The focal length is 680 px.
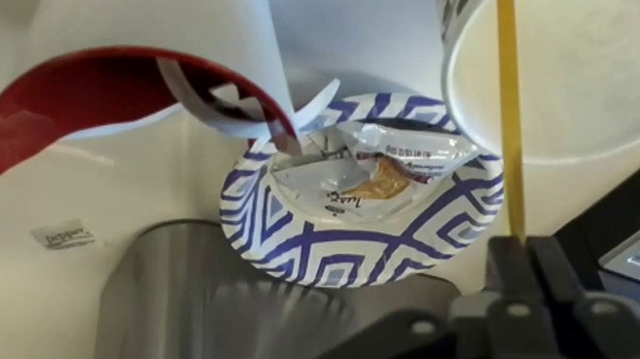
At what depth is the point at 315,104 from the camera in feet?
0.826

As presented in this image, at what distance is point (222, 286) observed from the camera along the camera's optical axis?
365mm

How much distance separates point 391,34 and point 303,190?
0.318 feet

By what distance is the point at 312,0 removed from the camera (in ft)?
0.966

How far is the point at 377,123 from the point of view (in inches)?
11.37

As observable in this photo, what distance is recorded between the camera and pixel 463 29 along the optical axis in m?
0.169

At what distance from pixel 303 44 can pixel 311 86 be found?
24mm

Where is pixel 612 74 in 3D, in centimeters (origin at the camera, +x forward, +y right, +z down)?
(20.5, 9.2, -3.3)

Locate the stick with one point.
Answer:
(509, 81)

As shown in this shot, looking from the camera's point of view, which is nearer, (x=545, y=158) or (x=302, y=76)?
(x=545, y=158)

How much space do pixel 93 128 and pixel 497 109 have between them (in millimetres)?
132

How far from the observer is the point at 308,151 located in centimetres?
34.9

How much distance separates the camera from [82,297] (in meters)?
0.444

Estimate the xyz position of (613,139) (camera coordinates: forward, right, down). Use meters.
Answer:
(0.208, 0.094, -0.013)

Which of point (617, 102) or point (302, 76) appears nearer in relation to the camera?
point (617, 102)

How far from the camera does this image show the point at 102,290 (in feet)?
1.444

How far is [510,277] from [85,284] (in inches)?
13.80

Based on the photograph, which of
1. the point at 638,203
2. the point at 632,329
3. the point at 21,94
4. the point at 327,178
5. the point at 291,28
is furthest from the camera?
the point at 638,203
